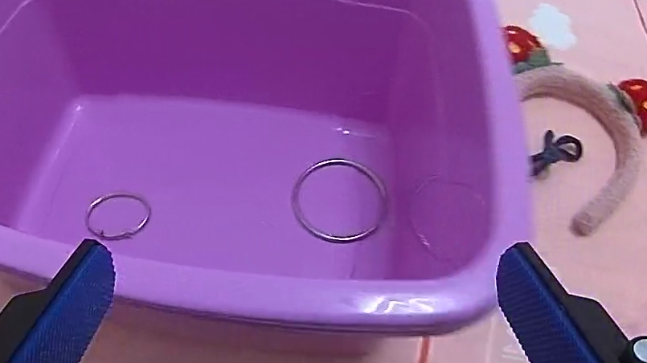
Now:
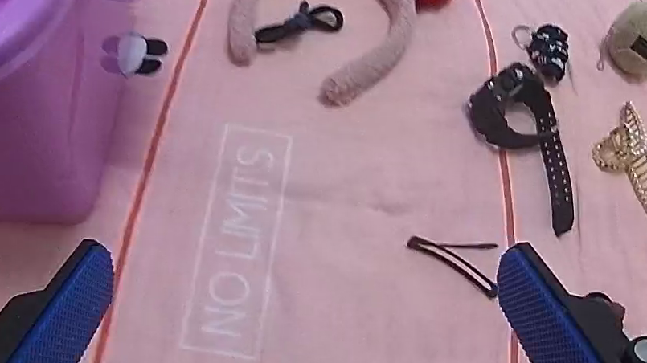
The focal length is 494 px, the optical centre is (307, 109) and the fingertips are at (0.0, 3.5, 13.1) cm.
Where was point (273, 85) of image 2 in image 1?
[533, 216]
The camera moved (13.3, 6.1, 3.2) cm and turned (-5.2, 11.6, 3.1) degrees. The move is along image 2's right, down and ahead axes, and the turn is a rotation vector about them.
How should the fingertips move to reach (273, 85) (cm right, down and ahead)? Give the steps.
Match in image 1: (533, 216)
Lens distortion: too large to triangulate
Depth ≈ 36.4 cm
Right of the camera = (x − centre x) × depth ÷ focal length = (273 − 307) × 36.4 ÷ 494 = -2.5 cm
Down from the camera = (y − centre y) × depth ÷ focal length = (85 − 109) × 36.4 ÷ 494 = -1.8 cm
From the fingertips = (right, down, depth) − fingertips = (-2.5, -1.8, 36.4) − (0.0, 3.5, 13.1) = (-2.5, -5.3, 23.3) cm
Between the fingers? no
